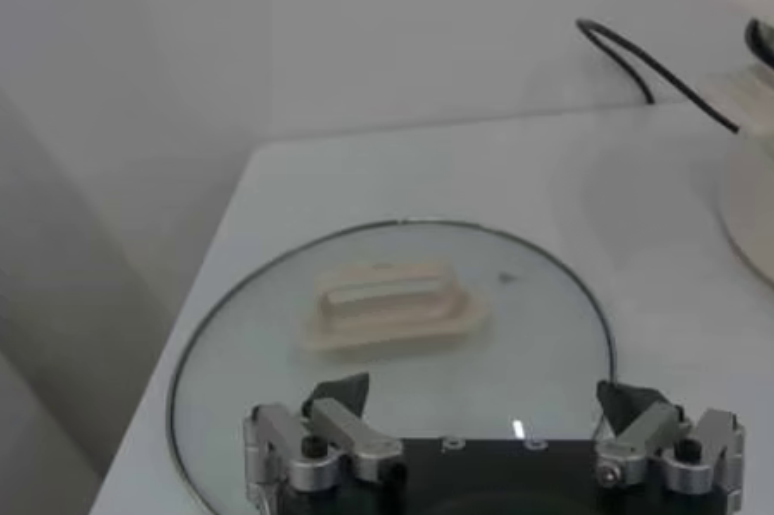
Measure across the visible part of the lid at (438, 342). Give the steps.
Actual span ≈ 28.1 cm
Endpoints: (169, 429), (589, 294)
Span in pixels = √((589 - 169)² + (429 - 294)²) = 441 px
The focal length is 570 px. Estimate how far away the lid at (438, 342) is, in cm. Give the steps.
Depth = focal length · actual span / span in pixels = 570 · 28.1 / 441 = 36.3 cm
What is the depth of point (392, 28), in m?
0.571
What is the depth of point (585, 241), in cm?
45.6
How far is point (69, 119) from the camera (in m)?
0.577
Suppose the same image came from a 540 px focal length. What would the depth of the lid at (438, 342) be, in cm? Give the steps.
Depth = focal length · actual span / span in pixels = 540 · 28.1 / 441 = 34.4 cm
